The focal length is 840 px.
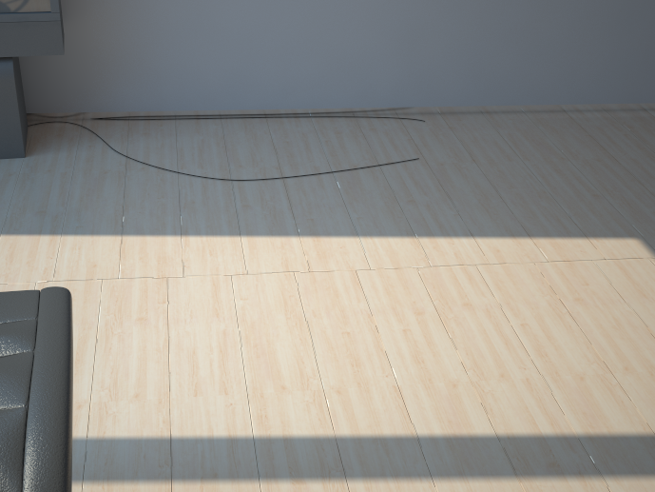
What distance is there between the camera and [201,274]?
3295mm

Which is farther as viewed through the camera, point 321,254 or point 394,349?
point 321,254

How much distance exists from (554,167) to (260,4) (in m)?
1.72

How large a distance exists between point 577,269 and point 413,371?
102 cm

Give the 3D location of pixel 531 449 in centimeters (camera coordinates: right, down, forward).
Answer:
(62, 62, 259)

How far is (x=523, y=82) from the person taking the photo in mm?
4882

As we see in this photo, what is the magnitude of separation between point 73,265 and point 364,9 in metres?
2.15

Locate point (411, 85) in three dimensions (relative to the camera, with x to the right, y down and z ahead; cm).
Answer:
(46, -90, 477)

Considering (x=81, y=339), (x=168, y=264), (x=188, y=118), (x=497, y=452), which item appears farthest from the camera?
(x=188, y=118)

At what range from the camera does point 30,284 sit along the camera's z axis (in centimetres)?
316

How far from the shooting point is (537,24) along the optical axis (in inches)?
186

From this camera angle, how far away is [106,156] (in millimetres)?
4154

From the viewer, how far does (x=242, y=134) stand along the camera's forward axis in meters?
4.48

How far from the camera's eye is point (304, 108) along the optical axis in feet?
15.5

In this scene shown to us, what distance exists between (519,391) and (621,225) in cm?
137

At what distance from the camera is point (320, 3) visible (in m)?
4.44

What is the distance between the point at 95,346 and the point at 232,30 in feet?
7.13

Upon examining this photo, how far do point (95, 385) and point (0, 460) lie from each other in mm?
1233

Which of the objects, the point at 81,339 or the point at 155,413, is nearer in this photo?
the point at 155,413

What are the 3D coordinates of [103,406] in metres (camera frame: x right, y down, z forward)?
(-0.71, 0.51, 2.61)

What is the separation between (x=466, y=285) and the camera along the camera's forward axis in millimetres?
3348

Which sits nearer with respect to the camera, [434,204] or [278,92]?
[434,204]

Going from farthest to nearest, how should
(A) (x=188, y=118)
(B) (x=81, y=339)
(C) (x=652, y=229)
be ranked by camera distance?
1. (A) (x=188, y=118)
2. (C) (x=652, y=229)
3. (B) (x=81, y=339)
